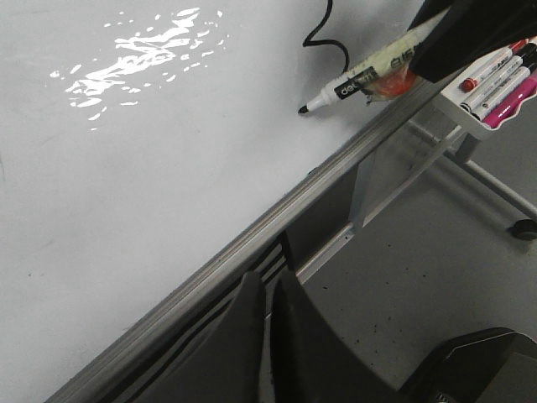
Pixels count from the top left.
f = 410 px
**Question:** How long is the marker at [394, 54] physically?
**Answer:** 9.0 cm

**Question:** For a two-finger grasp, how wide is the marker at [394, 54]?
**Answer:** 1.4 cm

